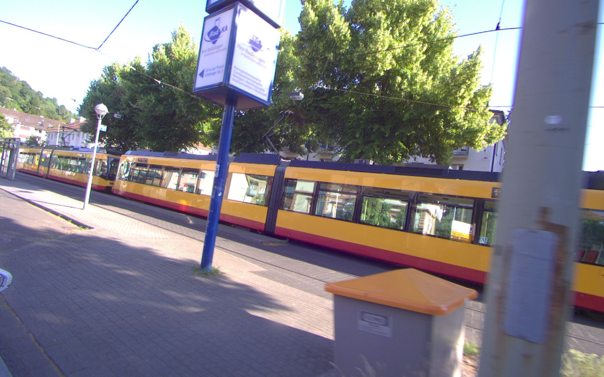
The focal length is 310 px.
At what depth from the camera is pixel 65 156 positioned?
2812cm

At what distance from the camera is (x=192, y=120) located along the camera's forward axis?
2647 cm

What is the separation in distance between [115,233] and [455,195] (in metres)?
9.32

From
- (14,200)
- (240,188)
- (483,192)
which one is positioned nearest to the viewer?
(483,192)

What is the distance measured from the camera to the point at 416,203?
9.53 meters

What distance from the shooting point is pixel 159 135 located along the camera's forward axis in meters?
28.1

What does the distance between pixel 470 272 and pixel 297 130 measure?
1821cm

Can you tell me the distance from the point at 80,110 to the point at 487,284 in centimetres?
4177

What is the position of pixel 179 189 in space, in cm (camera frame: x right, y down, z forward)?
(-676, -38, 1689)

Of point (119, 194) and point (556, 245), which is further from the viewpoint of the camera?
point (119, 194)

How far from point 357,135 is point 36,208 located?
504 inches

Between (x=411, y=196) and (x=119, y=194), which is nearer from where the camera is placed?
(x=411, y=196)

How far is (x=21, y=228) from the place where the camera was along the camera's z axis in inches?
288

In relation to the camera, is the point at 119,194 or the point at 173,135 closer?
the point at 119,194

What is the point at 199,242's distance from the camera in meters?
9.62

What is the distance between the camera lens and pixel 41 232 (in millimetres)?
7175

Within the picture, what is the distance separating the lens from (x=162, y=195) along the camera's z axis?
1769 centimetres

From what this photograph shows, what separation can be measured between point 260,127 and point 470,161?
16135mm

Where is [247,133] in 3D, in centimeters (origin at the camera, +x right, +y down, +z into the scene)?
(-386, -426, 2153)

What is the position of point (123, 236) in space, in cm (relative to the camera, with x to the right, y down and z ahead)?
(-449, 95, 774)

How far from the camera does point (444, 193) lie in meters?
9.24

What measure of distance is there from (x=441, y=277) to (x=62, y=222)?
11758mm

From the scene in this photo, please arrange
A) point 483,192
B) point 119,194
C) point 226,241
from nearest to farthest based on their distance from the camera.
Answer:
point 483,192 → point 226,241 → point 119,194
